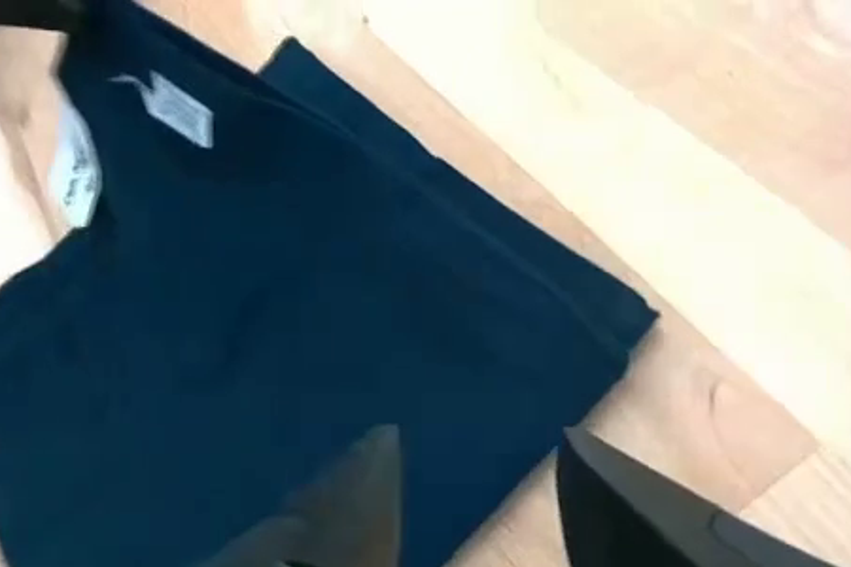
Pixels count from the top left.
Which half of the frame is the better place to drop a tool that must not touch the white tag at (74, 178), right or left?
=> right
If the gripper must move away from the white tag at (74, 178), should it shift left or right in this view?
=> right
